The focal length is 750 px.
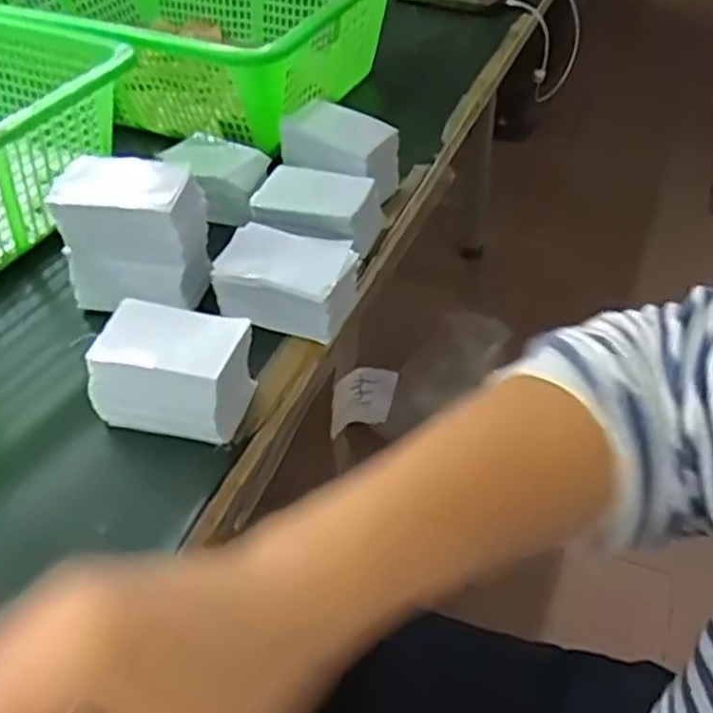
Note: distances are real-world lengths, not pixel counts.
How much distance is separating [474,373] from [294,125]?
85.4cm

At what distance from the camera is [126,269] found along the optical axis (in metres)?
0.539

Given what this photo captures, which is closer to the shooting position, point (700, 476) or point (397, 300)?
point (700, 476)

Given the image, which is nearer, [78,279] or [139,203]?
[139,203]

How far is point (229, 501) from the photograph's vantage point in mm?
476

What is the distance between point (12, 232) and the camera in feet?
1.947

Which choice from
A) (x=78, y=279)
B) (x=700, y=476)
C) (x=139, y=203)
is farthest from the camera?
(x=78, y=279)

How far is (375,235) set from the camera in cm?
59.0

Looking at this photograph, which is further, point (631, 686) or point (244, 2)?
point (244, 2)

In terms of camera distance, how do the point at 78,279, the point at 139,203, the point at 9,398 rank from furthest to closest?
the point at 9,398, the point at 78,279, the point at 139,203

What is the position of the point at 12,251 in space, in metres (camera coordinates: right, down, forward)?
(-0.274, -0.084, 0.606)

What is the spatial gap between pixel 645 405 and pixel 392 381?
1.123 ft

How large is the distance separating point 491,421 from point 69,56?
0.536 m

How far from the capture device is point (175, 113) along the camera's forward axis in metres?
0.727

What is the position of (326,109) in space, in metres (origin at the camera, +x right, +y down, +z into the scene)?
(-0.026, -0.214, 0.652)

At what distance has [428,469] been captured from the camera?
0.329m

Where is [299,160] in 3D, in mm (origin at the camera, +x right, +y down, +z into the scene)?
(-49, -169, 649)

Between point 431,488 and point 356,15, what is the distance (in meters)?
0.612

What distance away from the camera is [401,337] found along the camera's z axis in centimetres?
144.0

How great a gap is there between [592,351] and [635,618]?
333 mm

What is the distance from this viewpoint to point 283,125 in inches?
25.57

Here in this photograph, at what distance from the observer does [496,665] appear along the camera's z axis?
0.617m

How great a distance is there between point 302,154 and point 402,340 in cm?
82.1
